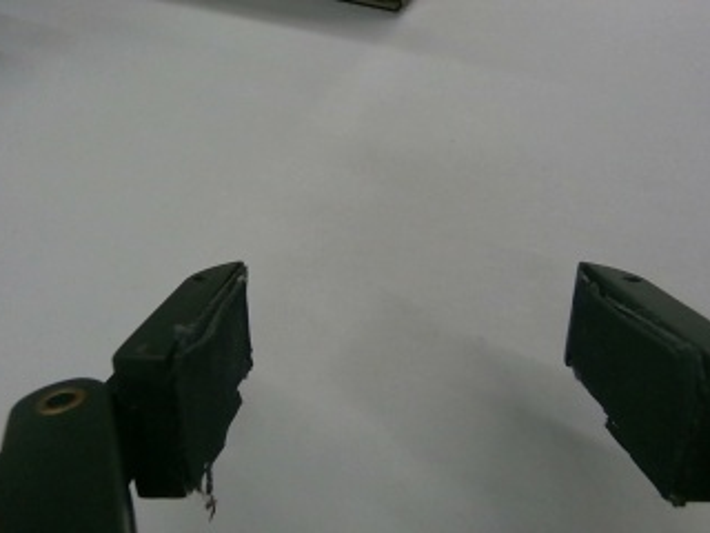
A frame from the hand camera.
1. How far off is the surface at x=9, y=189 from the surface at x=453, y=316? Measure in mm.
around 172 mm
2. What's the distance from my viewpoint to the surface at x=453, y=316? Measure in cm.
around 13.5 cm
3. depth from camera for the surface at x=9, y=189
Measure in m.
around 0.185 m
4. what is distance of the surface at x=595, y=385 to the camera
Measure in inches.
around 3.4 in
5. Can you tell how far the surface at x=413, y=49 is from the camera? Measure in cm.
around 19.4 cm
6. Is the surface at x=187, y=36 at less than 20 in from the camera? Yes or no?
yes
